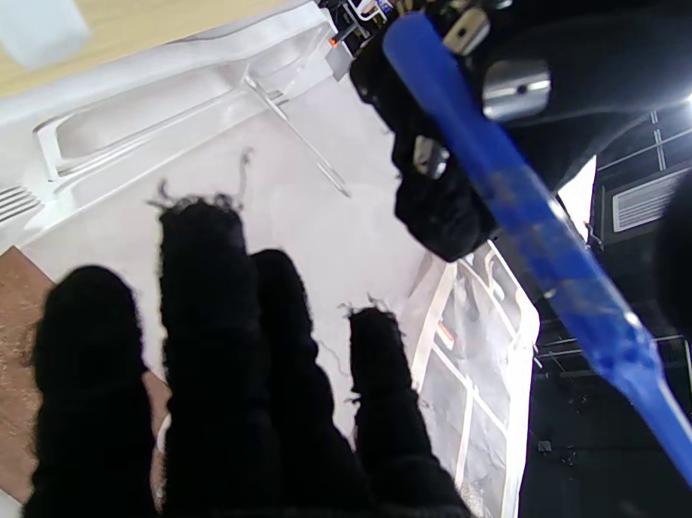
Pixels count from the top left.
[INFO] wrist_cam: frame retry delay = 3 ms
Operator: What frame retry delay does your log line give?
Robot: 3 ms
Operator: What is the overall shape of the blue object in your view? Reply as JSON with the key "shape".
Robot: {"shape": "long and thin"}
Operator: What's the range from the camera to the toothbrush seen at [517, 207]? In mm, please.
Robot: Approximately 111 millimeters.
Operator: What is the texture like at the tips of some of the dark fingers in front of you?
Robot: Some of the fingertips are frayed, with loose threads sticking out.
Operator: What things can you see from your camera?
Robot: I can see black fabric-covered fingers, a black hand with metal parts, a long blue object, a white surface with raised edges, and a white grid-like frame.
